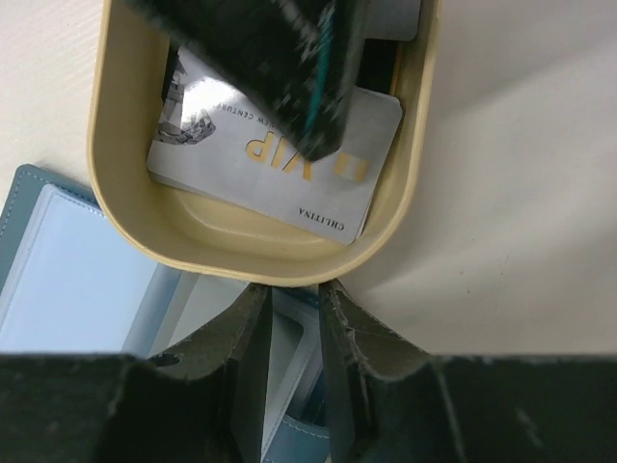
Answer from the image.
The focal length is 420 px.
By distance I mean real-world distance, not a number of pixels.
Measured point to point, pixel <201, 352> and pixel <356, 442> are 1.3 in apart.
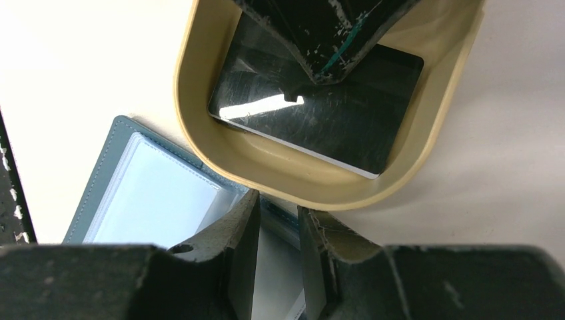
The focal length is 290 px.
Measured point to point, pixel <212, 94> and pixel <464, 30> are 4.3 in apart.
